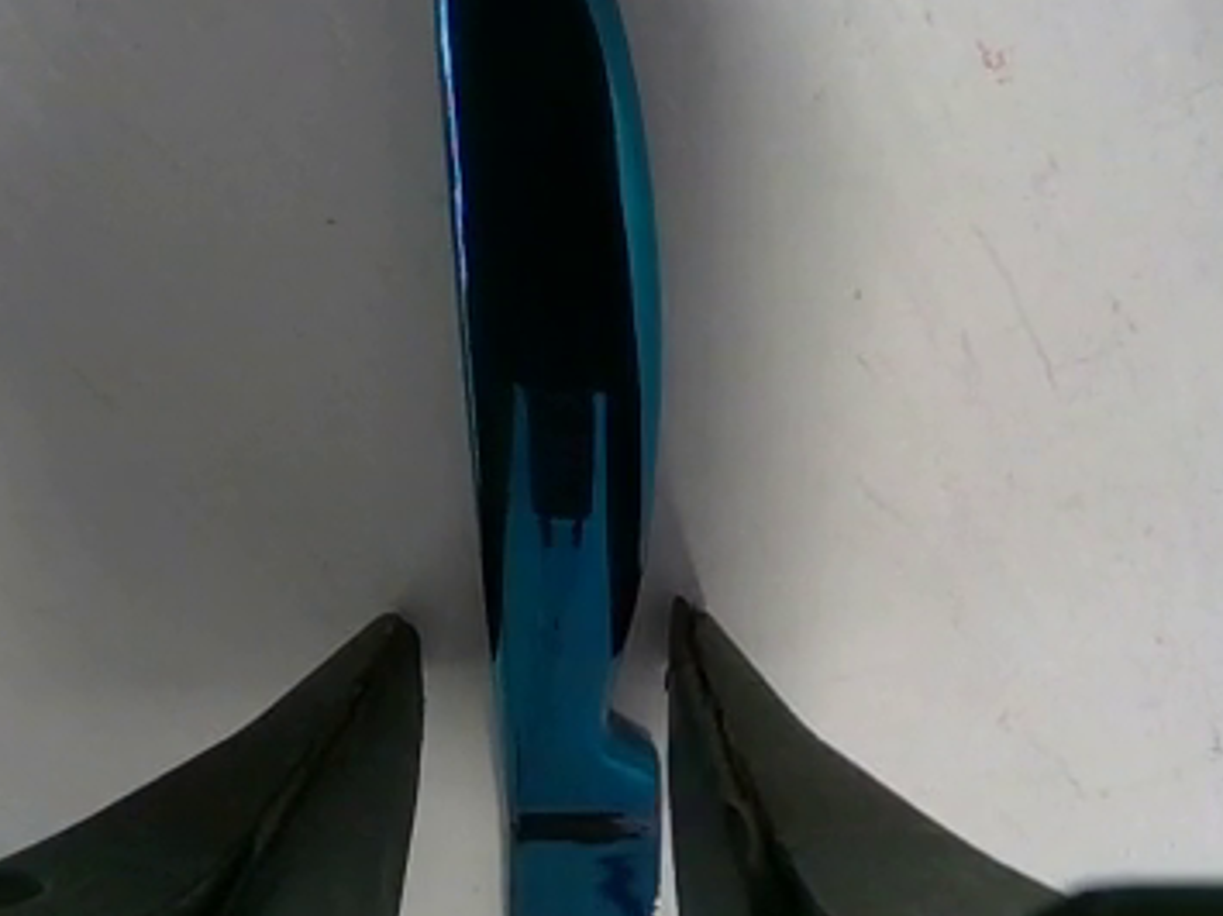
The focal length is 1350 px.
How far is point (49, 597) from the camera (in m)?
0.145
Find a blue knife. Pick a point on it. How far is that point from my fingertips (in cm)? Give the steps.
Where the fingertips would meet: at (543, 635), depth ≈ 14.9 cm
Blue knife: at (549, 180), depth ≈ 10.6 cm
Forward = object depth - fingertip depth = 10.6 - 14.9 = -4.3 cm
Right of the fingertips ≈ 0.2 cm
Down from the fingertips ≈ -4.0 cm
Total distance = √(forward² + right² + down²) = √((-4.3)² + 0.2² + (-4.0)²) = 5.9 cm
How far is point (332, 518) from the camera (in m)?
0.137
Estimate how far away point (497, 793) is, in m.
0.165
